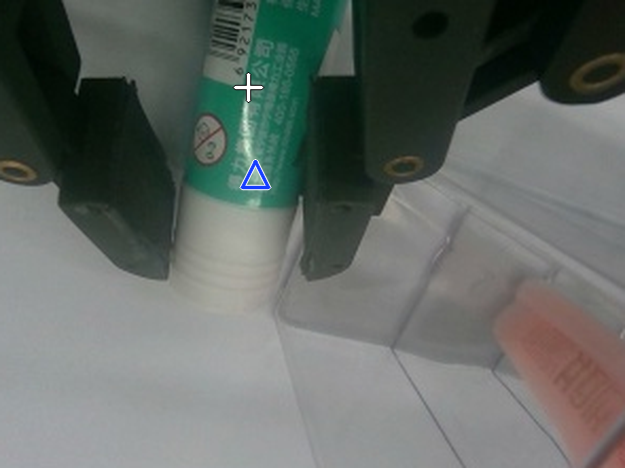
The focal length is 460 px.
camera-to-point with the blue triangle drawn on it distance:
80 mm.
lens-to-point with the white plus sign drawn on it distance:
74 mm.
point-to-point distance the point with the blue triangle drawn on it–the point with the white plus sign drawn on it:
15 mm.
